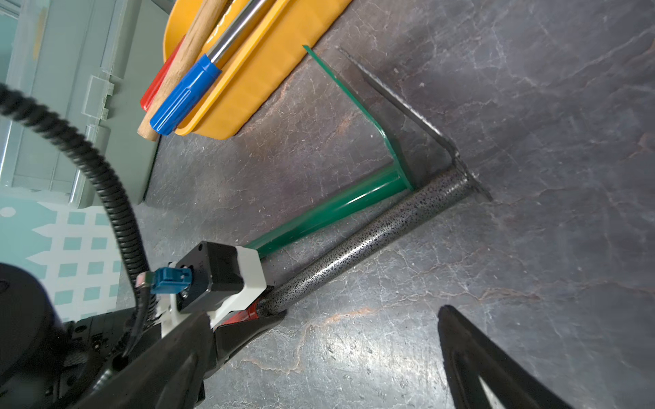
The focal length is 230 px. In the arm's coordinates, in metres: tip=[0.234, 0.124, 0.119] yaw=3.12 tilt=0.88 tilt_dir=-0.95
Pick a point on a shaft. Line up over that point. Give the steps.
Shaft: pixel (451, 186)
Spot straight below the gripper: (405, 290)
Offset right in the picture ≈ 0.043 m
Offset up in the picture ≈ 0.069 m
Picture right, in the arm's axes = (cos(yaw), sin(yaw)) = (cos(3.12), sin(3.12)) = (-1.000, 0.022)
Picture up, in the arm's axes = (-sin(yaw), cos(yaw)) = (-0.022, -1.000)
Move = offset right × picture right + offset up × picture up = 0.043 × (-1.000, 0.022) + 0.069 × (-0.022, -1.000) = (-0.045, -0.068) m
Target = tip + move = (0.234, 0.124) + (-0.045, -0.068) = (0.189, 0.056) m
Distance to move = √((-0.045)² + (-0.068)²) = 0.082 m
Lined up before moving (within 0.02 m)? 0.082 ≥ 0.02, so no
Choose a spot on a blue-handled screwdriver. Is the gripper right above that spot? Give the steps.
Blue-handled screwdriver: pixel (196, 82)
Spot straight below the gripper: (405, 290)
Offset right in the picture ≈ -0.208 m
Offset up in the picture ≈ 0.212 m
Picture right, in the arm's axes = (cos(yaw), sin(yaw)) = (cos(3.12), sin(3.12)) = (-1.000, 0.022)
Picture up, in the arm's axes = (-sin(yaw), cos(yaw)) = (-0.022, -1.000)
Move = offset right × picture right + offset up × picture up = -0.208 × (-1.000, 0.022) + 0.212 × (-0.022, -1.000) = (0.203, -0.217) m
Target = tip + move = (0.234, 0.124) + (0.203, -0.217) = (0.437, -0.093) m
Distance to move = √(0.203² + (-0.217)²) = 0.297 m
Lined up (within 0.02 m)? 0.297 ≥ 0.02, so no
